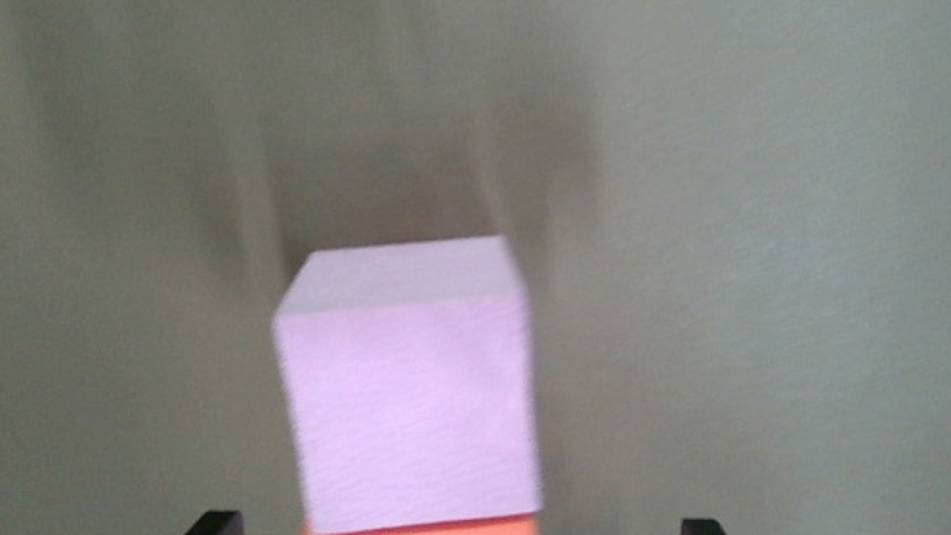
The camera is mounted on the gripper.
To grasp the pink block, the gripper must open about 2.2 in.
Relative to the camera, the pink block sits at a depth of 6.8 in.
